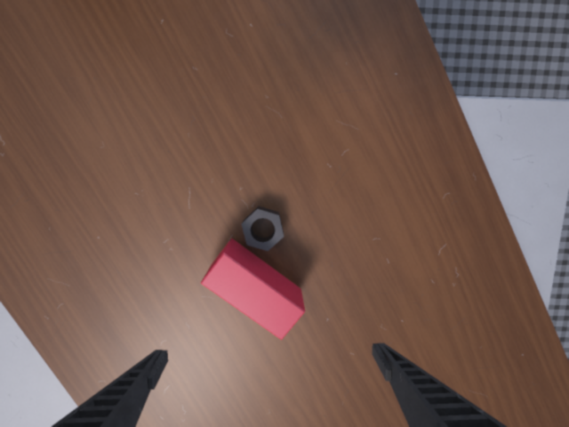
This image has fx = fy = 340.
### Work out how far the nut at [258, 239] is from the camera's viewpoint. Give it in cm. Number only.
29

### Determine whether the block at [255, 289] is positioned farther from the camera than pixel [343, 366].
no

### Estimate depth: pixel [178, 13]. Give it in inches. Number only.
11

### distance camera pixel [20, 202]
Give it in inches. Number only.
12

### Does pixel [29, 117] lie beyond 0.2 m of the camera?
yes

